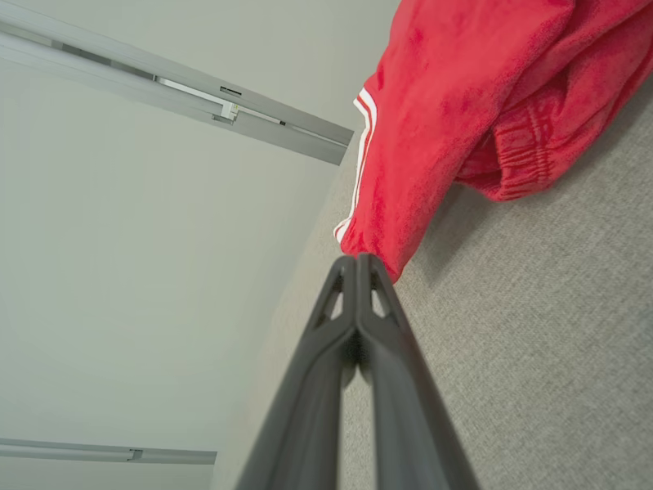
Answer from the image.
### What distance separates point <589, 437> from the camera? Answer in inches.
4.7 in

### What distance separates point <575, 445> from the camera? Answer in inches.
4.8 in

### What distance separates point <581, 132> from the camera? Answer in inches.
5.2 in

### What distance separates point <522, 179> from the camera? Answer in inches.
5.7 in

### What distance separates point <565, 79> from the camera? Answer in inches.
5.1 in

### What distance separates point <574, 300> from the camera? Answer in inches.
5.1 in

